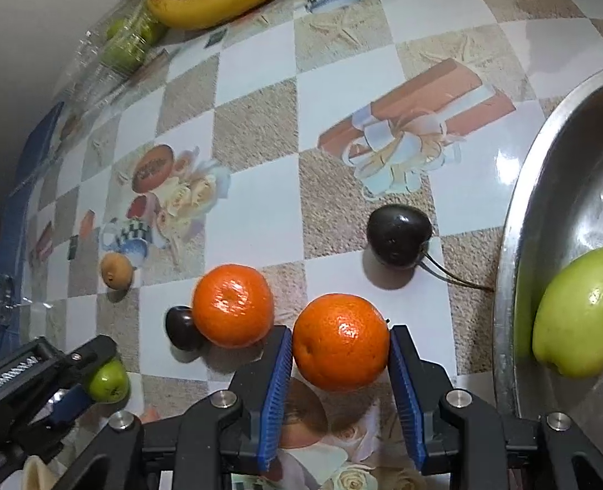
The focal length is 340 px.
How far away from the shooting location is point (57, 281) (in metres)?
0.296

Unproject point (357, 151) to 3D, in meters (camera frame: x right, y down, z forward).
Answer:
(0.028, -0.048, 0.168)

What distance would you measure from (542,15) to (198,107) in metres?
0.248

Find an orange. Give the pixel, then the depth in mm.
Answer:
(341, 341), 104 mm

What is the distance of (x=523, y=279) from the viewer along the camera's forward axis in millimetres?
96

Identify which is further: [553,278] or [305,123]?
[305,123]

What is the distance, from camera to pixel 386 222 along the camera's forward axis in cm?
13.1

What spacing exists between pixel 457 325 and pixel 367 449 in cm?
6.9

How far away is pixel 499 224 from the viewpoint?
0.129 metres

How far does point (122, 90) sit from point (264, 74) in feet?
0.719

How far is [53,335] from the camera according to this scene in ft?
0.932

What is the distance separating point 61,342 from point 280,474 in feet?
0.866

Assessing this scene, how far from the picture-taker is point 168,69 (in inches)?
11.04

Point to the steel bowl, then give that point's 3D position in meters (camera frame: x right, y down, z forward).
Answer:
[522,221], at (0.074, -0.008, 0.097)

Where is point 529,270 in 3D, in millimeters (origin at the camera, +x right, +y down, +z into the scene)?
(78, 9, 99)

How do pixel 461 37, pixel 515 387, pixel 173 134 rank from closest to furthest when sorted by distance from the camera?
pixel 515 387 < pixel 461 37 < pixel 173 134

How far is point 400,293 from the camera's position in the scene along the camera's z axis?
0.469 feet

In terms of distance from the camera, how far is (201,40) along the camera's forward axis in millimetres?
272

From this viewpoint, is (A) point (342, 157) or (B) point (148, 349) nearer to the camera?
(A) point (342, 157)
